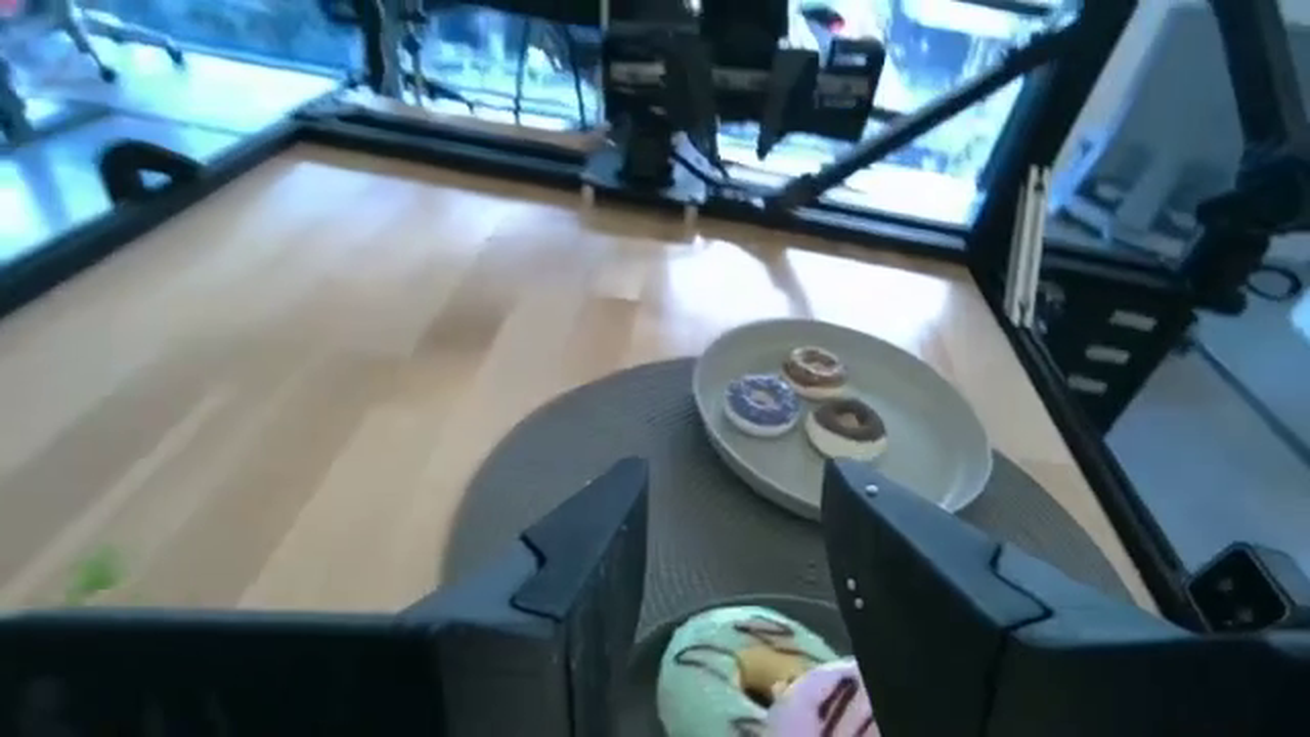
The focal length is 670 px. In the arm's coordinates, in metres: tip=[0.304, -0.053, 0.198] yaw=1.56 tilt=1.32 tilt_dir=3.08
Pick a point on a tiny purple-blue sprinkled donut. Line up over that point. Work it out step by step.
Tiny purple-blue sprinkled donut: at (762, 408)
Going straight down, the gripper lands: below the image
Gap right in the image: about 0.090 m
Gap up in the image: about 0.269 m
Image right, in the arm's axes = (cos(yaw), sin(yaw)) = (cos(1.56), sin(1.56)) = (0.011, 1.000)
Image up, in the arm's axes = (-sin(yaw), cos(yaw)) = (-1.000, 0.011)
Move = gap right * image right + gap up * image up = 0.090 * (0.011, 1.000) + 0.269 * (-1.000, 0.011) = (-0.268, 0.093) m
Target = tip + move = (0.304, -0.053) + (-0.268, 0.093) = (0.036, 0.040) m
Length of the move = sqrt((-0.268)^2 + 0.093^2) = 0.284 m
Lined up before the move (within 0.02 m)? 0.284 >= 0.02, so no
